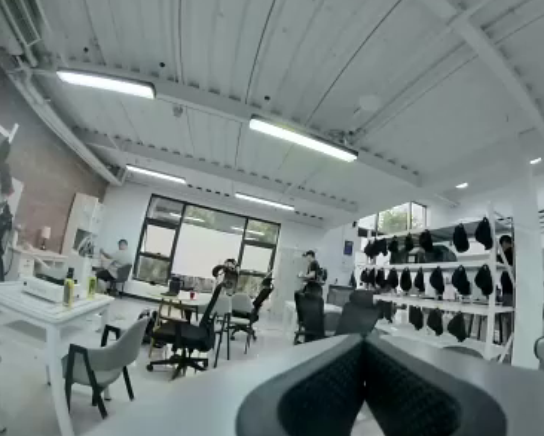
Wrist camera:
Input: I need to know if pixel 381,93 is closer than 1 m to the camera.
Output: No.
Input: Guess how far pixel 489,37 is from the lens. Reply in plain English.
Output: In this image, the depth of pixel 489,37 is roughly 0.79 m.
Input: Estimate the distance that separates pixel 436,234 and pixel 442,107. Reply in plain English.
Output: The vector from pixel 436,234 to pixel 442,107 has a length of 1.37 m.
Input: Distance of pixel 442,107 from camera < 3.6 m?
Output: Yes.
